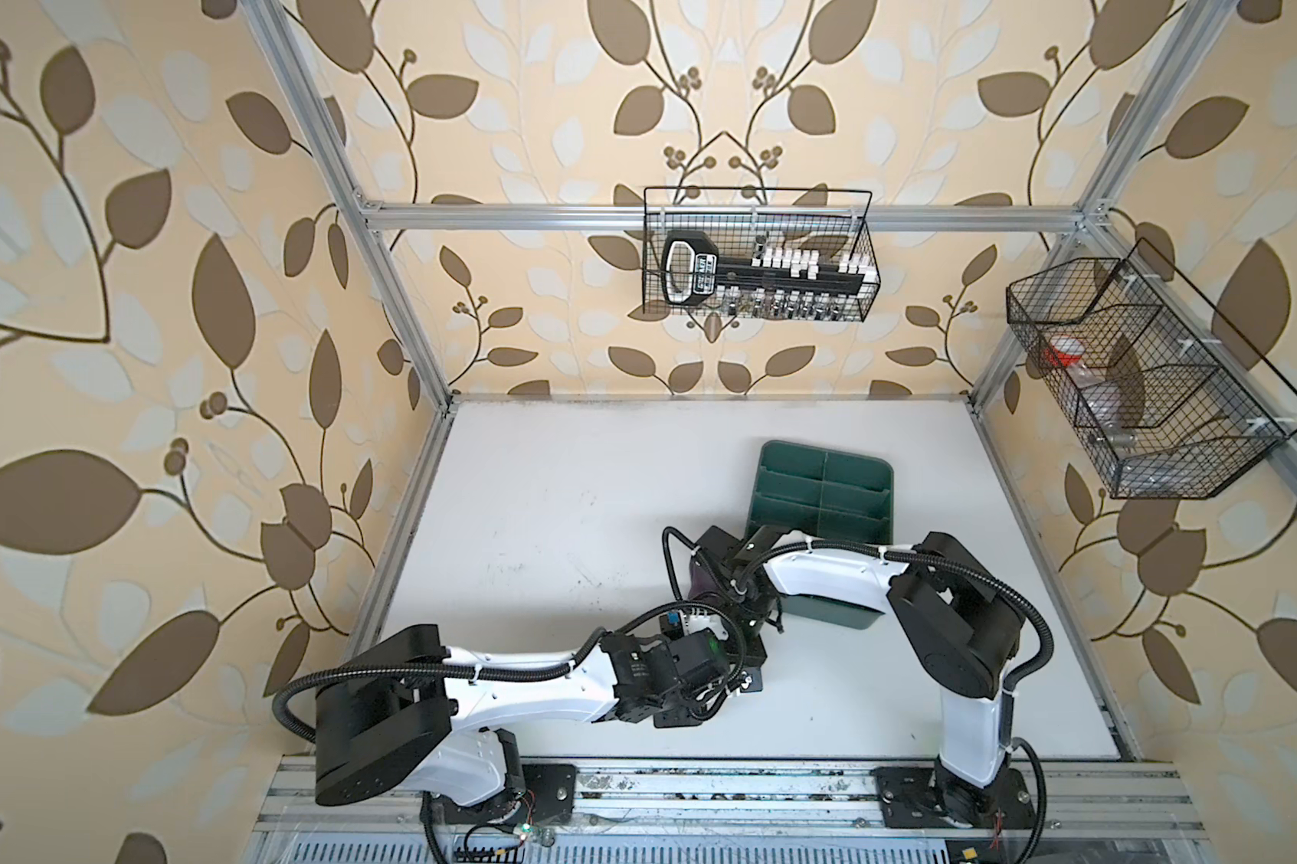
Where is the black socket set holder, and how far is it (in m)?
(777, 283), 0.846 m
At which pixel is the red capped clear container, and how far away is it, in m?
(1062, 350), 0.821 m
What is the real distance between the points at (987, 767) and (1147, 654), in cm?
42.4
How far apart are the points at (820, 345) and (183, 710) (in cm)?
112.1
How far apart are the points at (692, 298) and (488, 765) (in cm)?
68.4
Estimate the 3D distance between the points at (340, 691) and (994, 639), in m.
0.559
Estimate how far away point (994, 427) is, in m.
1.227
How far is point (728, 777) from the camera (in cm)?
77.0
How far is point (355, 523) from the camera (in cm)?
96.3
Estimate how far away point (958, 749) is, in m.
0.617
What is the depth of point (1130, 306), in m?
0.806
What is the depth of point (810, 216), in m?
0.912
